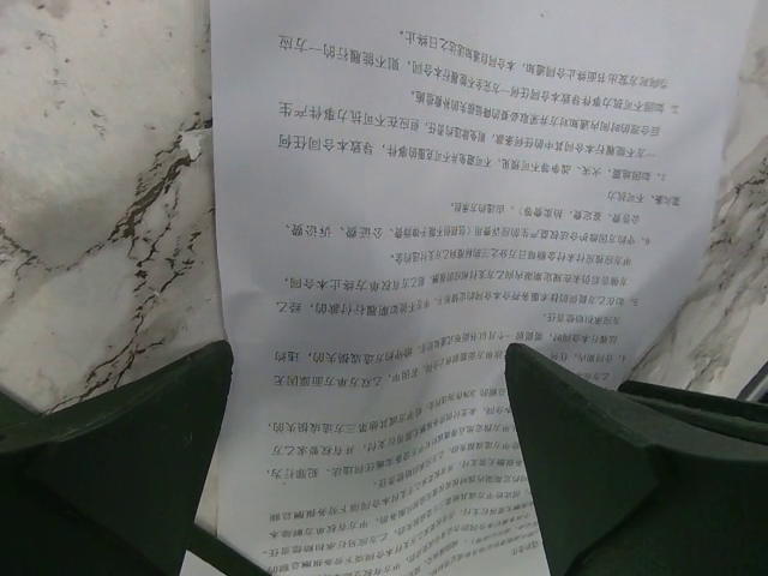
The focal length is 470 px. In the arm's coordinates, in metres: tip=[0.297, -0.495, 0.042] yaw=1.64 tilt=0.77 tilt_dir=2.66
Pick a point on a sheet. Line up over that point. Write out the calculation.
Sheet: at (457, 180)
Spot straight below the gripper: (339, 332)
Offset right in the image: about 0.047 m
Offset up in the image: about 0.053 m
Image right, in the arm's axes = (cos(yaw), sin(yaw)) = (cos(1.64), sin(1.64)) = (-0.069, 0.998)
Image up, in the arm's axes = (-sin(yaw), cos(yaw)) = (-0.998, -0.069)
Move = offset right * image right + offset up * image up = 0.047 * (-0.069, 0.998) + 0.053 * (-0.998, -0.069) = (-0.056, 0.043) m
Target = tip + move = (0.297, -0.495) + (-0.056, 0.043) = (0.241, -0.452) m
Length of the move = sqrt((-0.056)^2 + 0.043^2) = 0.071 m
Lined up before the move (within 0.02 m)? 0.071 >= 0.02, so no
